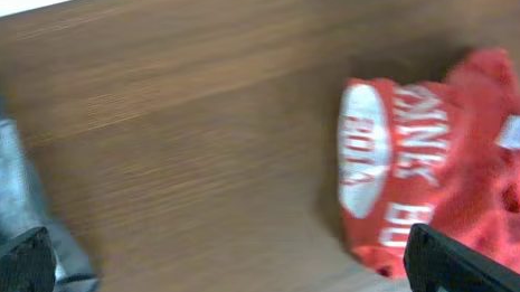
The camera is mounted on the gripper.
To reach the cloth near (x=441, y=166), the hand has to go right.
Straight-line range from the fingertips to the white label near (x=518, y=137): 16.1 inches.
